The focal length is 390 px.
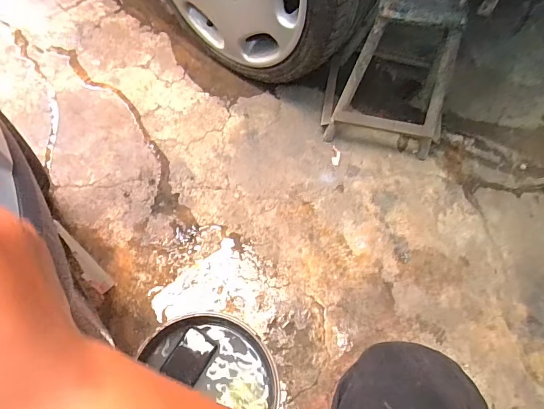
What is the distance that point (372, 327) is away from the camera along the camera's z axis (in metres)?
0.852

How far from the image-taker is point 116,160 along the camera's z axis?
39.91 inches

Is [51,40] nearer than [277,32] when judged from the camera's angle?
No

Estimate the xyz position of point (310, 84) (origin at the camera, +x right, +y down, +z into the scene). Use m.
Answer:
(0.109, -0.349, 1.172)

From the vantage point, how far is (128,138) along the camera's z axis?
1053 mm

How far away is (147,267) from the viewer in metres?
0.881

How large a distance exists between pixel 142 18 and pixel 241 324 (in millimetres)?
1117

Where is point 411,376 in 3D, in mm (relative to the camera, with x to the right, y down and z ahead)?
(155, 192, 439)

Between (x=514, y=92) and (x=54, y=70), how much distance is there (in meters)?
1.374

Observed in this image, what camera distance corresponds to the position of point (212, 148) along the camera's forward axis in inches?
41.46

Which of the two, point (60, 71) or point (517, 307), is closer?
point (517, 307)

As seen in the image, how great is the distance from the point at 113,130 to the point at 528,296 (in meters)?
1.122

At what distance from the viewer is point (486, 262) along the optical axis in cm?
94.1

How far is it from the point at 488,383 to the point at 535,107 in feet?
2.717

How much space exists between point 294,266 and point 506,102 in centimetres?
82.3

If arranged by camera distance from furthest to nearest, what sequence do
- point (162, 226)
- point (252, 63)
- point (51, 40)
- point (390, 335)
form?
point (51, 40), point (252, 63), point (162, 226), point (390, 335)

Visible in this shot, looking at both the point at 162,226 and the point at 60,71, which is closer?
the point at 162,226

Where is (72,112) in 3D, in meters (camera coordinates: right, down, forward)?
(-0.573, -0.263, 1.088)

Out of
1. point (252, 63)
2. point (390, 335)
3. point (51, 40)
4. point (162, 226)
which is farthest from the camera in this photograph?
point (51, 40)

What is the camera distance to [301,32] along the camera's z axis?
0.898m

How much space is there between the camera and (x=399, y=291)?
89.3 cm

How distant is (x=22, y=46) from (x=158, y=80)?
0.466 m

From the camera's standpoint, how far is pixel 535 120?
3.979 feet
